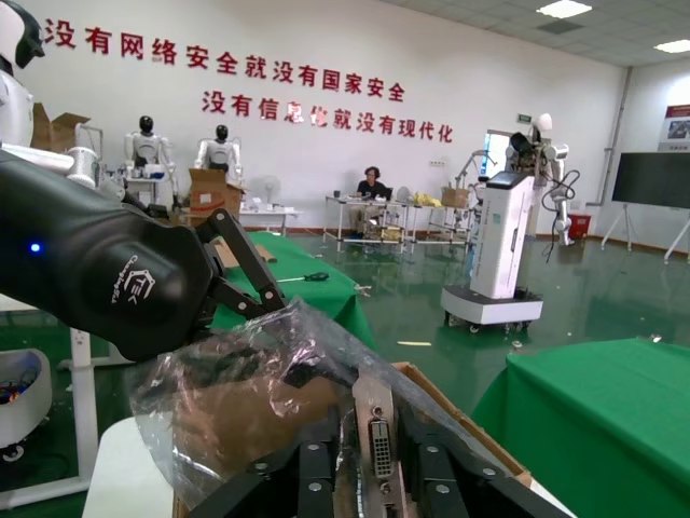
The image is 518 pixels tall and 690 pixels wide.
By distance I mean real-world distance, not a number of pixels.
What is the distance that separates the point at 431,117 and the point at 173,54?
145.38 inches

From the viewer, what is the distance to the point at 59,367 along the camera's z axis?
222.3cm

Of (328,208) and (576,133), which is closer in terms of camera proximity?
(328,208)

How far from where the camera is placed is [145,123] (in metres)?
4.822

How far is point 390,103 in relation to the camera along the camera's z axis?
20.449ft

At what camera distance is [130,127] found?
16.749ft

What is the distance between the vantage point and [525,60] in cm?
673.0

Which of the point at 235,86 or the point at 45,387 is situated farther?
the point at 235,86

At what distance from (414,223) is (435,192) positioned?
805mm

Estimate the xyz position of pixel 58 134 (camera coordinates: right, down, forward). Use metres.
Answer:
(-1.848, -0.816, 2.676)

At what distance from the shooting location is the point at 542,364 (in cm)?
104.2

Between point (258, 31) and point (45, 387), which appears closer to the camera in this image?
point (45, 387)

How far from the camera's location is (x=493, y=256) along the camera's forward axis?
3127 mm

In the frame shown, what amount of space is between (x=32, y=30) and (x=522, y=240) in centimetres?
296.6

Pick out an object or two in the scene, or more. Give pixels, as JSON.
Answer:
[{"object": "bag", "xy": [243, 390]}]

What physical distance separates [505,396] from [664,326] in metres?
3.460

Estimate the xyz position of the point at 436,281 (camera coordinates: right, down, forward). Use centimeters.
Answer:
(93.9, 20.5, 447.9)

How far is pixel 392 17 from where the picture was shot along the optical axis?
235.08 inches
